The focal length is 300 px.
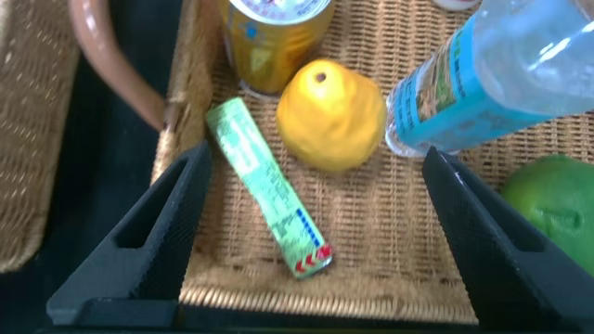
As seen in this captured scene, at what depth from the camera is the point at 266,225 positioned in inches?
8.62

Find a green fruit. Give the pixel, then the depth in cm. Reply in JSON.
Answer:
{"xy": [552, 209], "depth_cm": 18.4}

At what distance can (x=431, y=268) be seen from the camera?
0.738 feet

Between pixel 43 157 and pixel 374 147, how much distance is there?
0.718 feet

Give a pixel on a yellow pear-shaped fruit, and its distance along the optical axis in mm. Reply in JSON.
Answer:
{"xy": [331, 114], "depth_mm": 166}

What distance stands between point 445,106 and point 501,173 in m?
0.128

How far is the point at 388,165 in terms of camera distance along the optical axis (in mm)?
235

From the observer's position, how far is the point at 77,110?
0.732ft

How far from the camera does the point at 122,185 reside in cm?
21.8

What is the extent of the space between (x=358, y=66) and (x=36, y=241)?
0.267 m

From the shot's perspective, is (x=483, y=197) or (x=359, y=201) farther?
(x=359, y=201)

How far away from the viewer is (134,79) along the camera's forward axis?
13.5 centimetres

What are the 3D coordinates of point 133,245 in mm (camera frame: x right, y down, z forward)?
(-47, 22, 87)

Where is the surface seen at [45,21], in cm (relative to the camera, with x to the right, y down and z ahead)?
(-15.9, -9.4, 19.0)

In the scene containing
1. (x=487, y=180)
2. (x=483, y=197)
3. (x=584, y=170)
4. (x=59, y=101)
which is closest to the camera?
(x=483, y=197)

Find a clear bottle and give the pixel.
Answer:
(501, 79)

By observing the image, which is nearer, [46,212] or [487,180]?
[46,212]

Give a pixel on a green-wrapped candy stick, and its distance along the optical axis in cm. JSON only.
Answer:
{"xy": [265, 188], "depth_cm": 19.9}

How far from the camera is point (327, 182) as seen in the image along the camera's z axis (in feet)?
0.749

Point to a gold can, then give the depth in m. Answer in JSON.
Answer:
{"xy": [276, 38], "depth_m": 0.156}

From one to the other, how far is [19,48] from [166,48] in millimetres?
91

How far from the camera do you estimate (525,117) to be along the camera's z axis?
0.135 m
